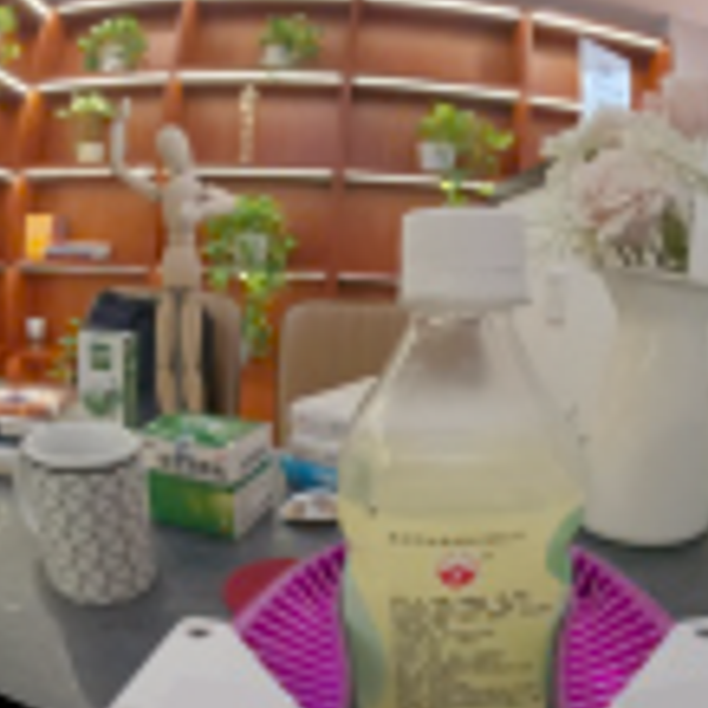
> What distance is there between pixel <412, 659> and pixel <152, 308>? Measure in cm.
About 116.4 cm, straight-line.
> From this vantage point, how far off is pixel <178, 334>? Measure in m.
Approximately 0.517 m.
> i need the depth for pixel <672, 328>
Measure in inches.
About 14.4 in.
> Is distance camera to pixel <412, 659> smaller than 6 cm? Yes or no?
no
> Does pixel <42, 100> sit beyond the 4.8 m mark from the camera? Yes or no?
no
